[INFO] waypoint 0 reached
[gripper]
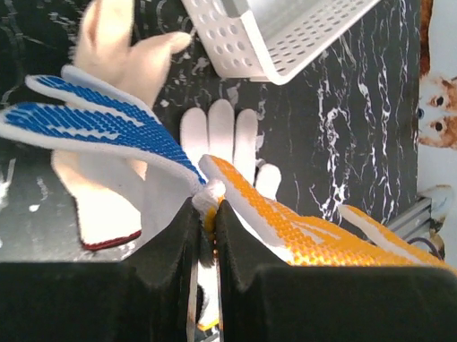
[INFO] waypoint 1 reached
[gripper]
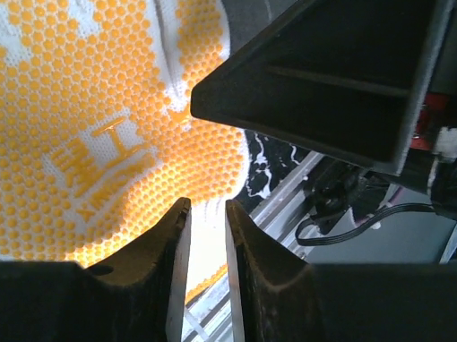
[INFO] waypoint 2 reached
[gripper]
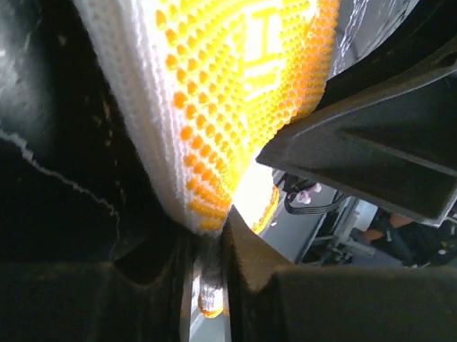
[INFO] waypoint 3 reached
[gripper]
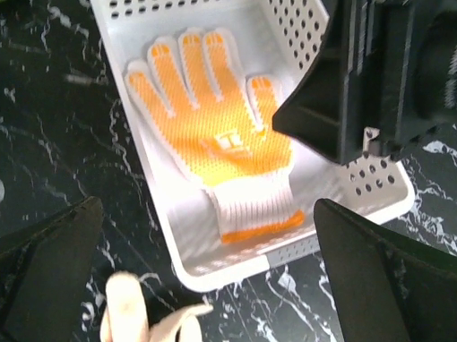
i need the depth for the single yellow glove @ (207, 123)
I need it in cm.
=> 35.2cm
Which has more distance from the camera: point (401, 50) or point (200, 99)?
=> Point (200, 99)
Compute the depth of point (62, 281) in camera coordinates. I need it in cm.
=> 10.8cm
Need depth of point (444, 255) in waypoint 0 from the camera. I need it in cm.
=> 72.6cm
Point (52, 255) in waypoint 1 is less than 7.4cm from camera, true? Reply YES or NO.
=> NO
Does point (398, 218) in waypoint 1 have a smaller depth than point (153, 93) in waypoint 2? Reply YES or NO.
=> NO
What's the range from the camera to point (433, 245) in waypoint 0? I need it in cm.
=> 74.0cm
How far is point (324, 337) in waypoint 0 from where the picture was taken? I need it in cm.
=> 3.0cm
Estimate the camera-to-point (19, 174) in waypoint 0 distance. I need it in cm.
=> 24.3cm
